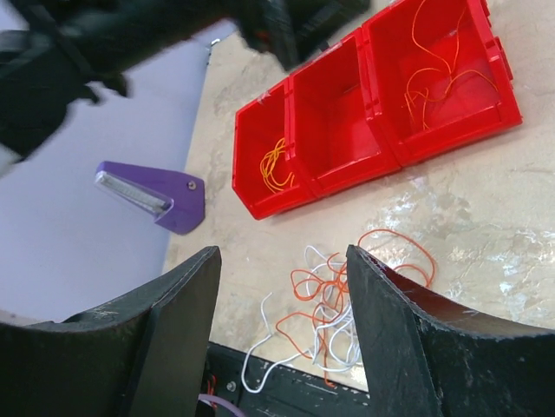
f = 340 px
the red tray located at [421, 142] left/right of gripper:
Right.
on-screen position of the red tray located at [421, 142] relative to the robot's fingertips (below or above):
Above.
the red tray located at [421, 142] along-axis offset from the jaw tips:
21 cm.
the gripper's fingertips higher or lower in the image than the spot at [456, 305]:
Higher.
